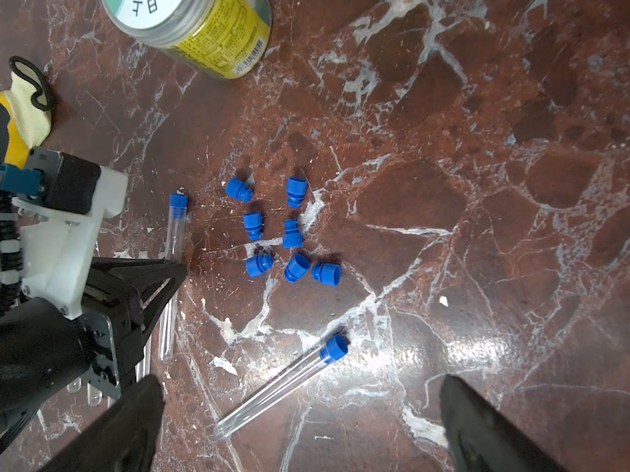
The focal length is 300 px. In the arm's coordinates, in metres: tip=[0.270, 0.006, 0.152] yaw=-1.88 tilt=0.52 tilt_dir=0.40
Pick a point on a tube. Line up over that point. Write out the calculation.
Tube: pixel (330, 353)
Going straight down, the gripper lands at: (367, 273)
Error right in the picture: about -0.024 m
Error up in the picture: about -0.058 m
Picture right, in the arm's axes = (cos(yaw), sin(yaw)) = (cos(-1.88), sin(-1.88)) = (-0.304, -0.953)
Picture up, in the arm's axes = (-sin(yaw), cos(yaw)) = (0.953, -0.304)
Move = error right * picture right + error up * picture up = -0.024 * (-0.304, -0.953) + (-0.058) * (0.953, -0.304) = (-0.048, 0.041) m
New position = tip + move = (0.270, 0.006) + (-0.048, 0.041) = (0.222, 0.047) m
Length of the move = sqrt((-0.048)^2 + 0.041^2) = 0.063 m
Lined up before the move (within 0.02 m)? 0.063 >= 0.02, so no
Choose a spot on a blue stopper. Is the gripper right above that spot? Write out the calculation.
Blue stopper: pixel (298, 266)
Going straight down, the gripper lands at: (367, 273)
Error right in the picture: about -0.052 m
Error up in the picture: about 0.003 m
Picture right, in the arm's axes = (cos(yaw), sin(yaw)) = (cos(-1.88), sin(-1.88)) = (-0.304, -0.953)
Picture up, in the arm's axes = (-sin(yaw), cos(yaw)) = (0.953, -0.304)
Move = error right * picture right + error up * picture up = -0.052 * (-0.304, -0.953) + 0.003 * (0.953, -0.304) = (0.019, 0.049) m
New position = tip + move = (0.270, 0.006) + (0.019, 0.049) = (0.289, 0.055) m
Length of the move = sqrt(0.019^2 + 0.049^2) = 0.053 m
Lined up (within 0.02 m)? 0.053 >= 0.02, so no
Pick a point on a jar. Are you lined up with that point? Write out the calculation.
Jar: pixel (185, 0)
Going straight down, the gripper lands at: (367, 273)
Error right in the picture: about -0.092 m
Error up in the picture: about 0.159 m
Picture right, in the arm's axes = (cos(yaw), sin(yaw)) = (cos(-1.88), sin(-1.88)) = (-0.304, -0.953)
Picture up, in the arm's axes = (-sin(yaw), cos(yaw)) = (0.953, -0.304)
Move = error right * picture right + error up * picture up = -0.092 * (-0.304, -0.953) + 0.159 * (0.953, -0.304) = (0.179, 0.039) m
New position = tip + move = (0.270, 0.006) + (0.179, 0.039) = (0.449, 0.045) m
Length of the move = sqrt(0.179^2 + 0.039^2) = 0.183 m
Lined up (within 0.02 m)? 0.183 >= 0.02, so no
